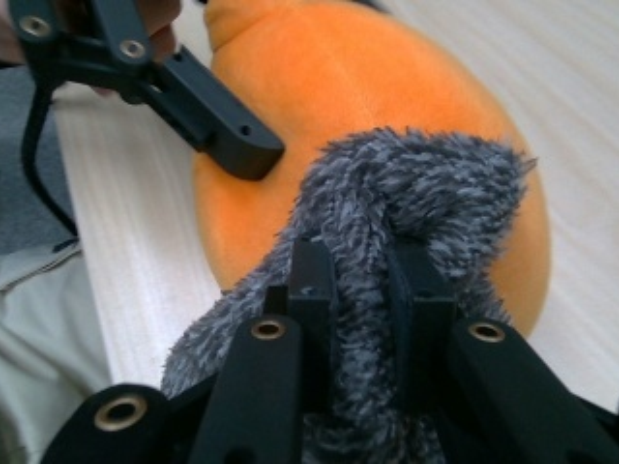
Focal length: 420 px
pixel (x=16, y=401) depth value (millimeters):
262
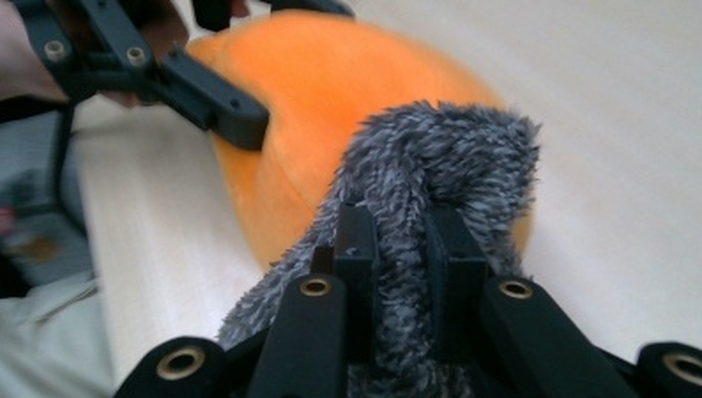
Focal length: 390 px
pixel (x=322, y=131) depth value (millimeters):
112
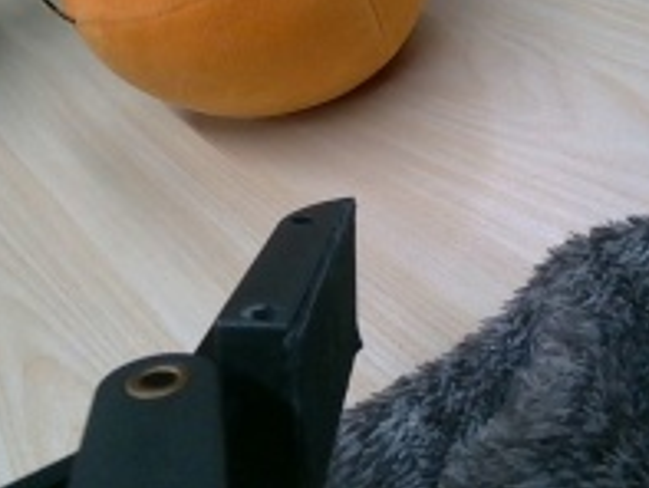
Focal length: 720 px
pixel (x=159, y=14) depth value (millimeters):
222
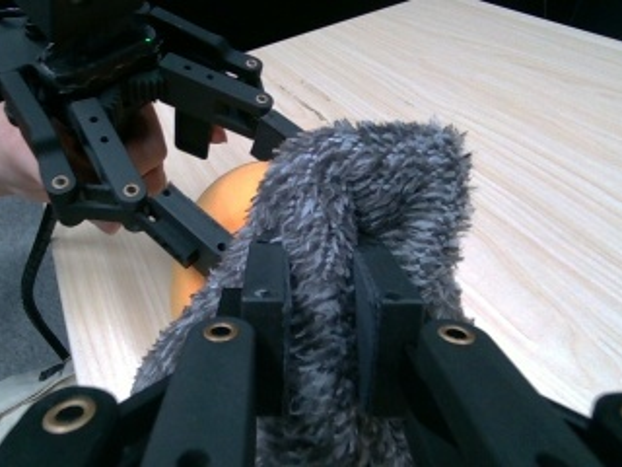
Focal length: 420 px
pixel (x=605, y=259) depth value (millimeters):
276
